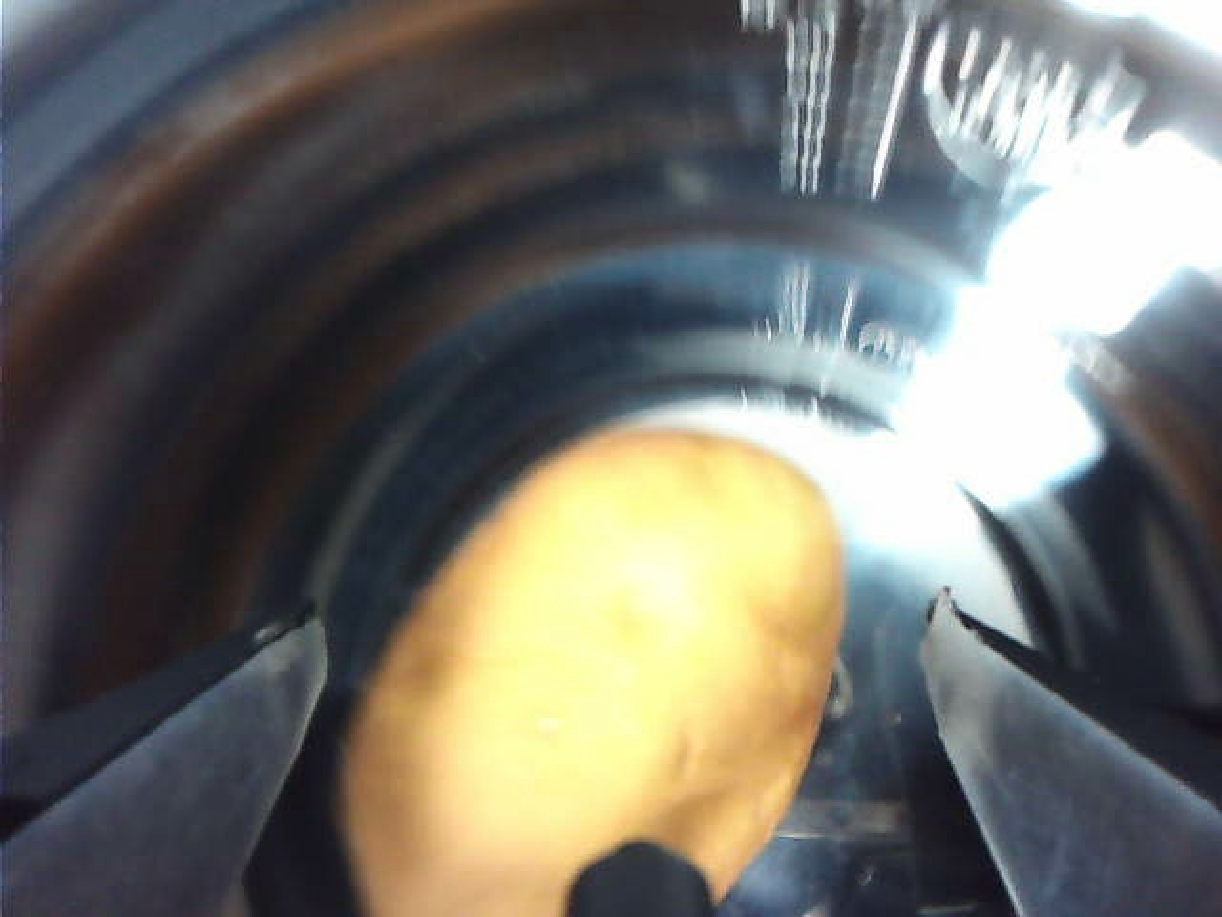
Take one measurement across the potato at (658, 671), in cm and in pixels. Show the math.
Real span ≈ 6.0 cm
Opposite edges: (377, 671), (831, 671)
Span in pixels = 831 − 377 = 454 px
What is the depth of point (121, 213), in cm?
11.5
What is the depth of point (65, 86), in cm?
10.4
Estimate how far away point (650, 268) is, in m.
0.168
